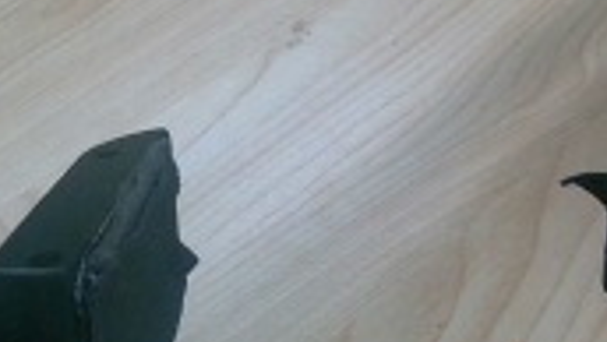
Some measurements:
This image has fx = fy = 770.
### How far away does the point at column 195, row 82 sit from the point where this was shot (inches)? Leave out the unit.
11

### Is the point at column 128, row 118 further away from the camera than the point at column 114, row 160?
yes

### Measure the point at column 195, row 82 to the point at column 213, row 234, straight line. (in inches) Leave out the unit.
2

